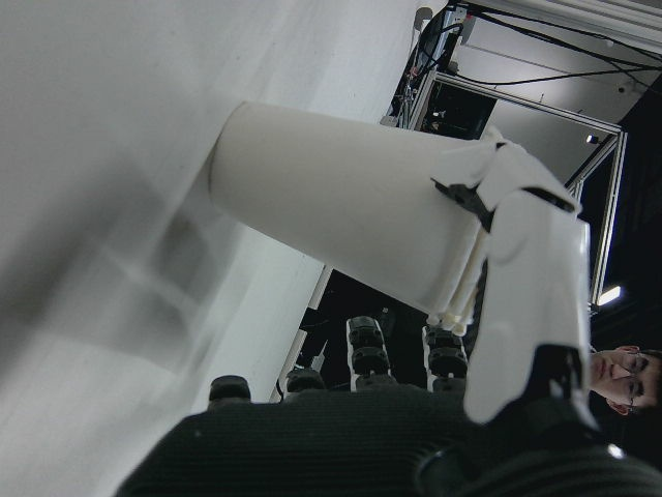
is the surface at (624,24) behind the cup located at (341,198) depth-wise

Yes.

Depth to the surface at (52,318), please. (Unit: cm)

13.3 centimeters.

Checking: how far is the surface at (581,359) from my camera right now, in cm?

7.5 centimeters.

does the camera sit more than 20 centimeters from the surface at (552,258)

No.

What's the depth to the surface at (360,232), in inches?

6.9 inches.

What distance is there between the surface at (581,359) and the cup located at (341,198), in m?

0.114 meters.

